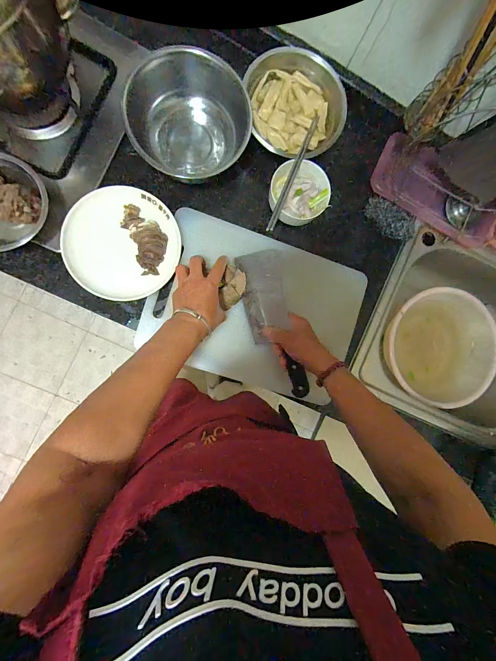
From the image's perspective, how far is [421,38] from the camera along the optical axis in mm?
406

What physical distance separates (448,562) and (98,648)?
0.273 meters

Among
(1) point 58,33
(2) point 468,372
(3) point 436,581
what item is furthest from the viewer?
(2) point 468,372

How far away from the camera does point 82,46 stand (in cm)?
44.7

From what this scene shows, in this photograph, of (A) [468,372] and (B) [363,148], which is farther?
(A) [468,372]

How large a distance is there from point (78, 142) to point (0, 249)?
8.85 inches

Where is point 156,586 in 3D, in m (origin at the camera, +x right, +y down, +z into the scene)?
(-0.046, 0.130, 0.142)

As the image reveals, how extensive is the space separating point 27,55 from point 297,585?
629mm

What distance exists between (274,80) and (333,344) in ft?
1.556

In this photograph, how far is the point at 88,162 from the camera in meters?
0.509

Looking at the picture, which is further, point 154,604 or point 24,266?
point 24,266

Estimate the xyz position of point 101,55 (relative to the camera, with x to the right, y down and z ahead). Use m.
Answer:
(-0.241, -0.455, 0.464)

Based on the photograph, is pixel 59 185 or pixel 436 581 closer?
pixel 436 581

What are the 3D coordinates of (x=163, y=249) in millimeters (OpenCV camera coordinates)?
(-148, -142, 493)

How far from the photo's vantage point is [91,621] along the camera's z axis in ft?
0.434

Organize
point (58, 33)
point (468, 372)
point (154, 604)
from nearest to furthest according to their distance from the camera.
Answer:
point (154, 604)
point (58, 33)
point (468, 372)

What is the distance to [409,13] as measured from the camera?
0.394 meters

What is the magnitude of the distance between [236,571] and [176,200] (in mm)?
533

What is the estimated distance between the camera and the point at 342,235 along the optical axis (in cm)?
56.0

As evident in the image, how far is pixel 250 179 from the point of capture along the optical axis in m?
0.528

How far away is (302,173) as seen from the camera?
495mm

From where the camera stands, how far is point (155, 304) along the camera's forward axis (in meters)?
0.511

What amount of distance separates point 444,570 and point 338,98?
0.647m
